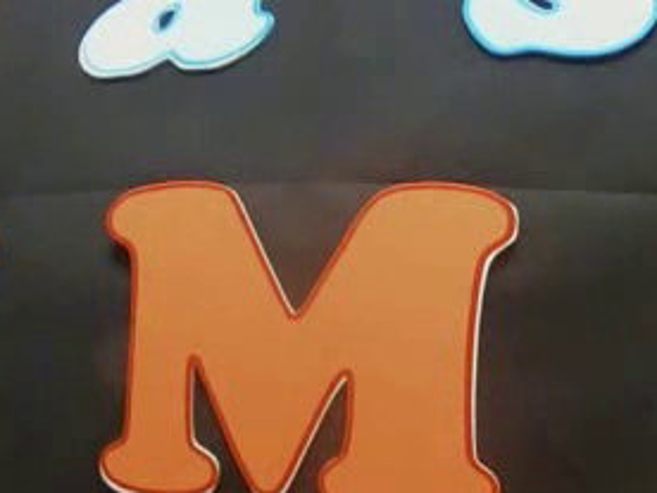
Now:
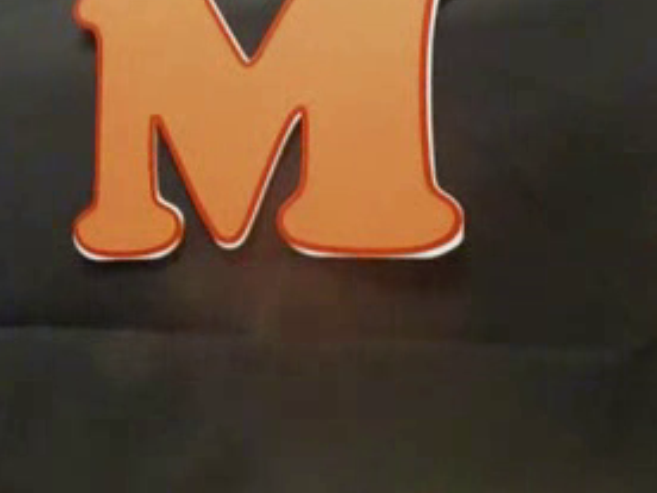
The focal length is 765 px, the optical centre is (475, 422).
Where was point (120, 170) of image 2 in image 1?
[152, 406]
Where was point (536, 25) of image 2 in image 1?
[576, 296]
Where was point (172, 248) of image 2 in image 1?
out of view
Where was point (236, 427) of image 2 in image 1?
out of view
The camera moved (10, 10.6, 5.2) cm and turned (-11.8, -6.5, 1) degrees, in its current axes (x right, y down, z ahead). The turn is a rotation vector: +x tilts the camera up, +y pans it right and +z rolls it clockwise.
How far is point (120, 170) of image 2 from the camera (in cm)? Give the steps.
Same point in image 1: (152, 406)
Lens distortion: too large to triangulate
Depth by eye ≈ 59.4 cm
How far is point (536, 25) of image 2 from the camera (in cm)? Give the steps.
Same point in image 1: (576, 296)
Lens distortion: too large to triangulate
Depth by eye ≈ 51.1 cm
